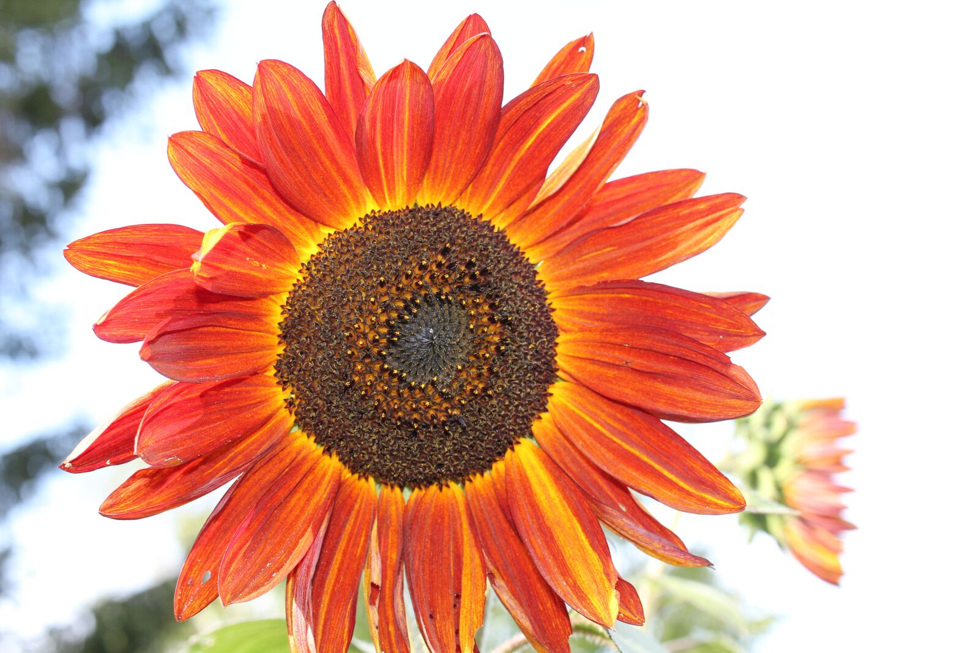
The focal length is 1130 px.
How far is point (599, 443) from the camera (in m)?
0.260
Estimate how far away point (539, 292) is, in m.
0.272
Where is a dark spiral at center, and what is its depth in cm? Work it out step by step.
Position in the image: (417, 346)
Endpoints: (350, 469), (486, 222)
Apparent span = √((486 - 350)² + (469 - 222)²) = 282 px
Physical span ≈ 6.5 cm
Depth = focal length · physical span / apparent span = 1130 · 6.5 / 282 = 26.0 cm
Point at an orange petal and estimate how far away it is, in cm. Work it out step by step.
Position in the image: (656, 311)
Endpoints: (550, 300), (763, 333)
Apparent span = √((763 - 550)² + (333 - 300)²) = 216 px
Physical span ≈ 4.8 cm
Depth = focal length · physical span / apparent span = 1130 · 4.8 / 216 = 25.1 cm
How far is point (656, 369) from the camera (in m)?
0.254
